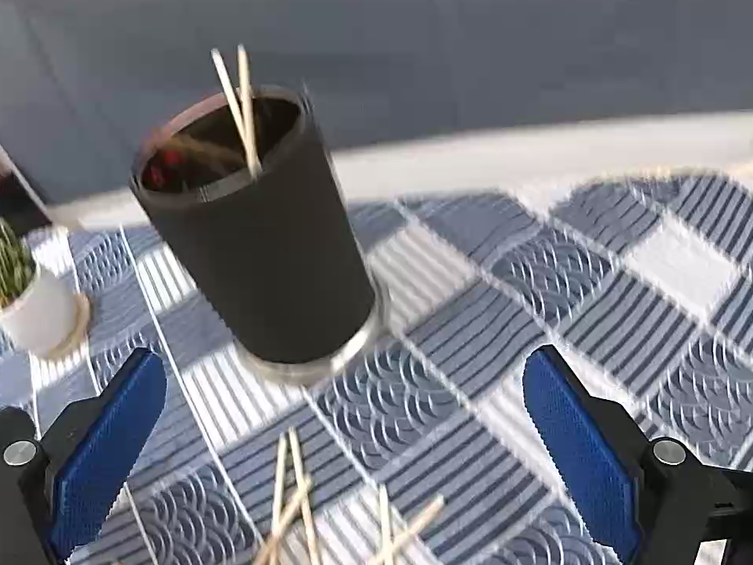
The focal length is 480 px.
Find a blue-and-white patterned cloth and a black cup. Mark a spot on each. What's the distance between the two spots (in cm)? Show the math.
Blue-and-white patterned cloth: at (728, 345), depth ~ 22.7 cm
Black cup: at (267, 246), depth ~ 23.7 cm
Difference across the image ~ 29.5 cm
Depth difference = 23.7 - 22.7 = 1.0 cm
Straight-line distance = sqrt(difference across the image**2 + depth difference**2) = sqrt(29.5**2 + 1.0**2) = 29.5 cm
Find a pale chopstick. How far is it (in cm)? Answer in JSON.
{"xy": [385, 508], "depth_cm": 23.6}
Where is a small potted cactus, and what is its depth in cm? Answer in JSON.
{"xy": [33, 303], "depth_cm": 35.4}
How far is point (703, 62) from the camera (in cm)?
32.4
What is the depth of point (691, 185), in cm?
31.7
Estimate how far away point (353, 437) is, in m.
0.274
